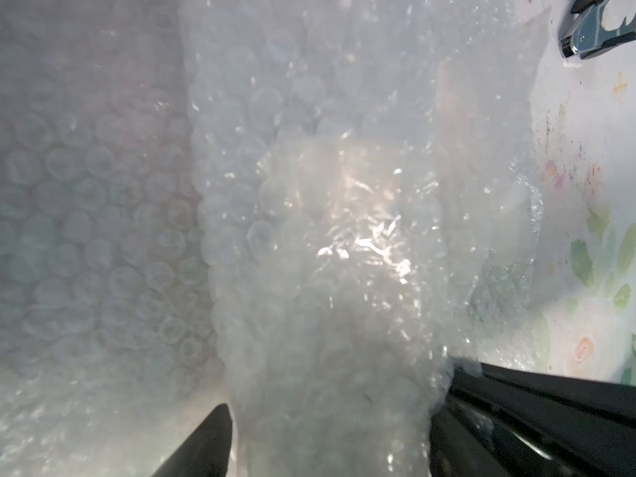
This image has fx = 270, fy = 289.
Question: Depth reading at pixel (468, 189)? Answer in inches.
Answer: About 6.4 inches

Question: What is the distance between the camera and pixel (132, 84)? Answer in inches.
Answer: About 3.9 inches

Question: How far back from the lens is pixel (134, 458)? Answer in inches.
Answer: About 3.9 inches

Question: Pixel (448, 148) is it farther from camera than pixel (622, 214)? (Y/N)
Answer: N

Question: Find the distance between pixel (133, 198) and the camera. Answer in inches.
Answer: About 3.9 inches

